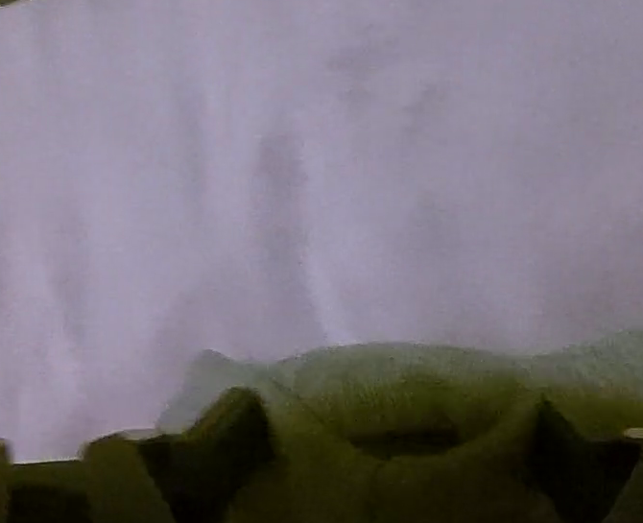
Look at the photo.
Estimate how far the spot at (374, 100) lies from the spot at (10, 85) in the physical scene. (in cm) Approximately 18.3 cm.
Point to a lavender bed sheet. If something is missing from the image, reply "missing". (290, 123)
What's the z-distance of the spot at (481, 171) from the camera? (in cm) Maybe 29.4 cm.
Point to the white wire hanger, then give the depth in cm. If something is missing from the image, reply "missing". missing
